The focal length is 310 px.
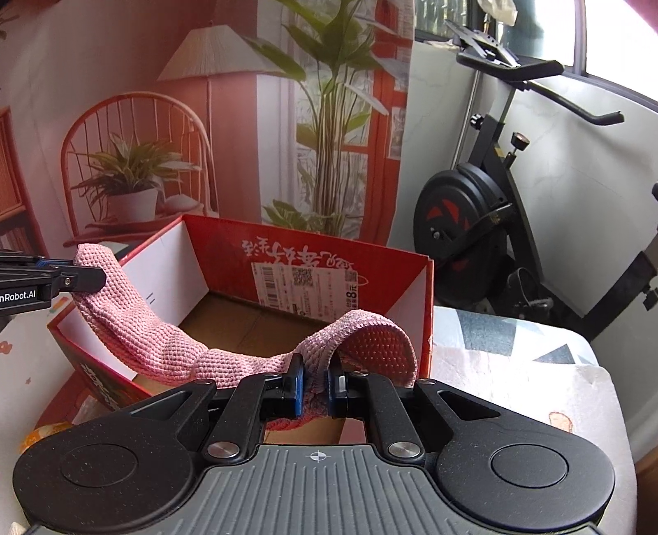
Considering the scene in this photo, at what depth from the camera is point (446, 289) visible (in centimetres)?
104.6

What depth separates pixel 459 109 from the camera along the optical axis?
39.92 inches

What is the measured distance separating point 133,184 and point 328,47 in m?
0.57

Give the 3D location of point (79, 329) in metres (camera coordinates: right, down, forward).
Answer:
(-0.224, 0.039, 0.227)

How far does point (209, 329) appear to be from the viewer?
0.38 m

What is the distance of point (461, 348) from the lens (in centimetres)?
36.5

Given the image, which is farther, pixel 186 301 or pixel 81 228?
pixel 81 228

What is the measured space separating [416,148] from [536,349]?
98.2 centimetres

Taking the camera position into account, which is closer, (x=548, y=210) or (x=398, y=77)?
(x=398, y=77)

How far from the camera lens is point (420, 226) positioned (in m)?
1.13

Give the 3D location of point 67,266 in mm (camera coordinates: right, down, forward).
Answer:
(-176, -15, 165)

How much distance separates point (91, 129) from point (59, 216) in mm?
263

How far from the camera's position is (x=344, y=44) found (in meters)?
0.55

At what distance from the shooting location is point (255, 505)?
0.04 metres

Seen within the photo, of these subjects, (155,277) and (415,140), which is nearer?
(155,277)

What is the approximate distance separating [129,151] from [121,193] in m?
0.11

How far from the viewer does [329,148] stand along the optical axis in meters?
0.71
